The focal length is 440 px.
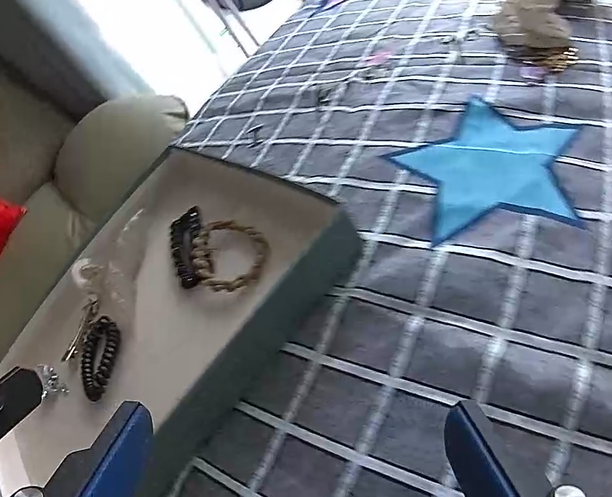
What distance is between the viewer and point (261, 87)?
17.04 inches

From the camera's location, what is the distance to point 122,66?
3.106 feet

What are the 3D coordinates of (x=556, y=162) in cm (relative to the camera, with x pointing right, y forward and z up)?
(14.8, 23.1, 5.4)

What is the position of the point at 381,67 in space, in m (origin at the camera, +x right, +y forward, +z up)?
(0.067, 0.365, 0.161)

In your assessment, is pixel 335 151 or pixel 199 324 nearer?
pixel 199 324

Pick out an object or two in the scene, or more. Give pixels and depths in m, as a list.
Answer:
- tray (309, 247): 0.221 m
- checked bed cover (345, 449): 0.188 m

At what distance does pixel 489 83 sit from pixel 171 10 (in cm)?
113.6

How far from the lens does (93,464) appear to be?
0.078 metres

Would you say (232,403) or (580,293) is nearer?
(580,293)

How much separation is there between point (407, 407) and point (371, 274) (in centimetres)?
7.8

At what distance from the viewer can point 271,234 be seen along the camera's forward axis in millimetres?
284

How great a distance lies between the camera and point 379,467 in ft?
0.579

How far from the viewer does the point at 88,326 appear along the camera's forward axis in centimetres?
31.7

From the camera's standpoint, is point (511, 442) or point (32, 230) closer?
point (511, 442)

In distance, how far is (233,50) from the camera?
4.479 ft

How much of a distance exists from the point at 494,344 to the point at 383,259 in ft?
0.265

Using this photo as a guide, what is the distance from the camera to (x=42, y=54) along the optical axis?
86.4cm

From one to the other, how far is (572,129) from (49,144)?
1149mm
